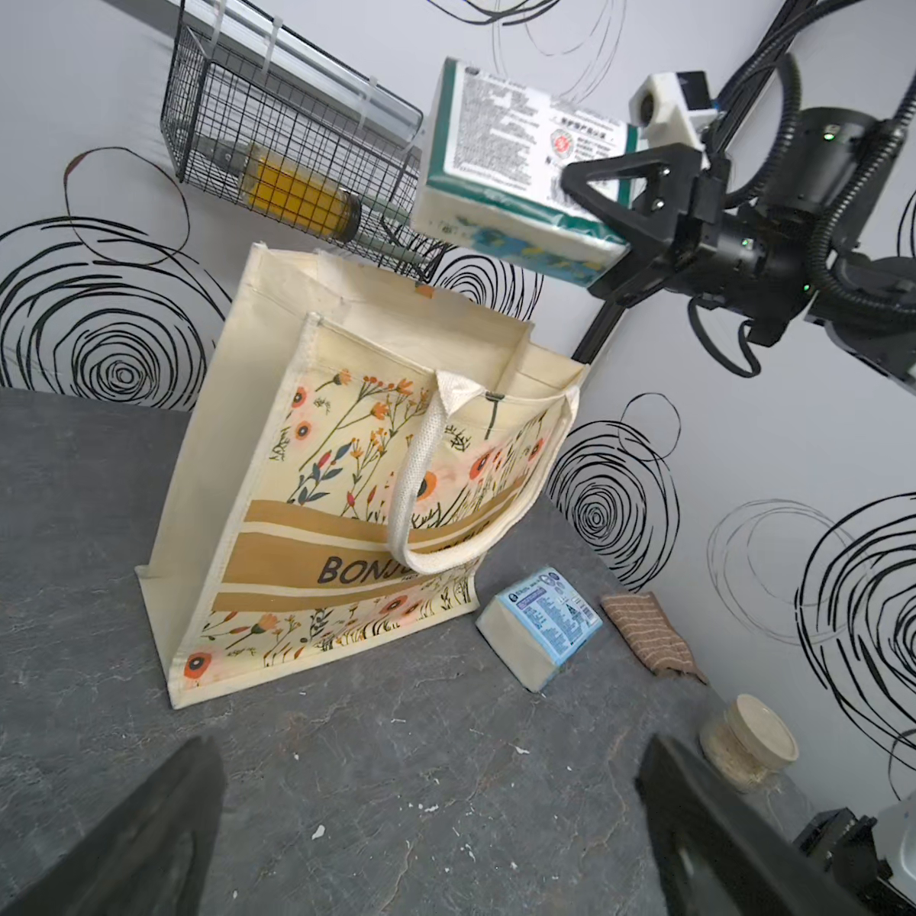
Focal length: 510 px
gripper lateral delta to the green-white labelled tissue pack located at (x=507, y=159) ... 46 mm right
lens-to-green-white labelled tissue pack located at (x=507, y=159) distance ... 322 mm
the cream canvas bag located at (x=341, y=508) side relative to gripper (left/right) ... left
Camera frame vertical offset sign from the gripper axis for the green-white labelled tissue pack located at (x=507, y=159) ... up
